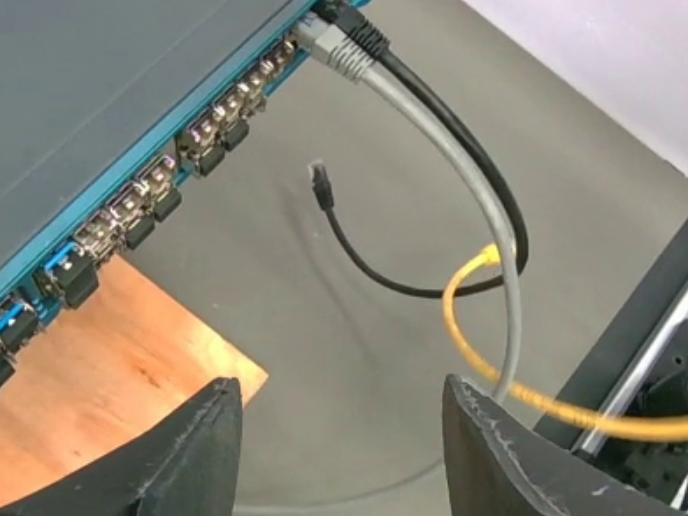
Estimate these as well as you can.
[request] depth from camera for the surface at (571, 409)
[reply] 56.4 cm
[request] Let me know whether the surface at (434, 104) is farther from the camera than 47 cm.
[reply] nope
[request] Looking at this photo, what's the depth of the surface at (153, 502)?
[reply] 8.1 cm
[request] Which has the larger distance to the camera, the surface at (562, 323) or the surface at (265, 467)?
[reply] the surface at (562, 323)
